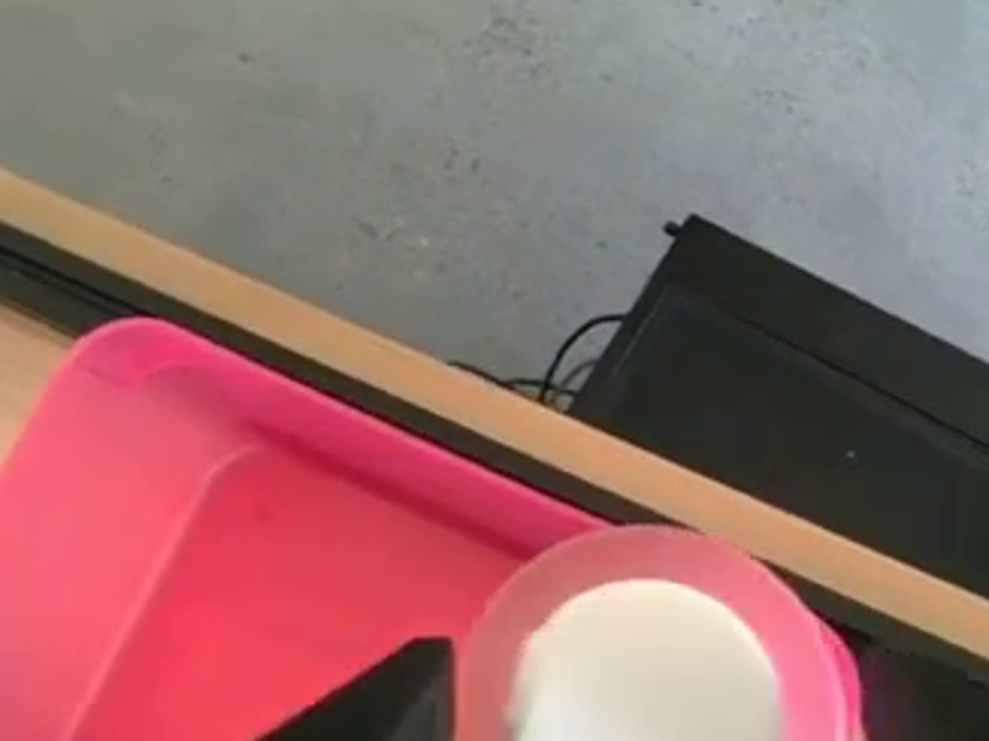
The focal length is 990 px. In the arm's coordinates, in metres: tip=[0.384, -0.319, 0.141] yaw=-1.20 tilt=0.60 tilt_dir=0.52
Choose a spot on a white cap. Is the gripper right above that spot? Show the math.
White cap: pixel (651, 706)
Spot straight below the gripper: (670, 682)
Gap right in the image ≈ -0.002 m
Gap up in the image ≈ -0.002 m
Image right, in the arm's axes = (cos(yaw), sin(yaw)) = (cos(-1.20), sin(-1.20)) = (0.362, -0.932)
Image up, in the arm's axes = (-sin(yaw), cos(yaw)) = (0.932, 0.362)
Move = gap right × image right + gap up × image up = -0.002 × (0.362, -0.932) + (-0.002) × (0.932, 0.362) = (-0.003, 0.001) m
Target = tip + move = (0.384, -0.319) + (-0.003, 0.001) = (0.381, -0.318) m
Distance to move = √((-0.003)² + 0.001²) = 0.003 m
Lined up (within 0.02 m)? 0.003 < 0.02, so yes
